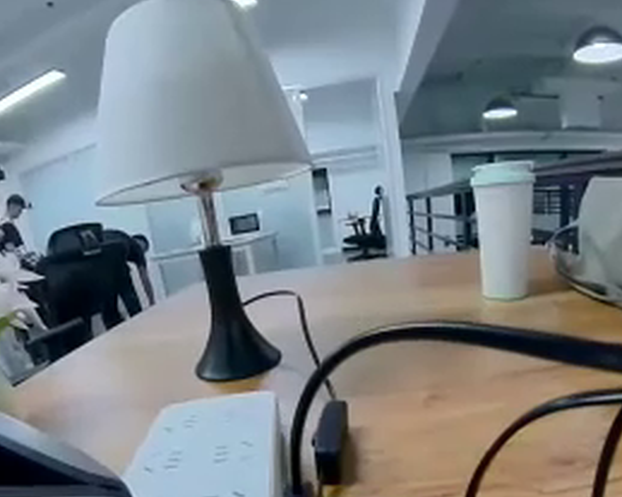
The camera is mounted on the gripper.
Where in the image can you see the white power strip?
<210, 450>
